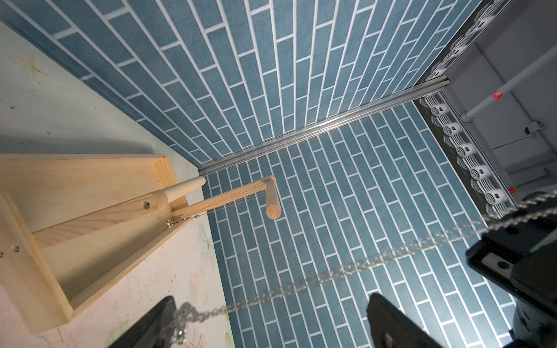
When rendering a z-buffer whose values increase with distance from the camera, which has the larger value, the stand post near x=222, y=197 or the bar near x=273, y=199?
the stand post
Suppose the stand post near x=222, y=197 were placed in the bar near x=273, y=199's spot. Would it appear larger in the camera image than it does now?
yes
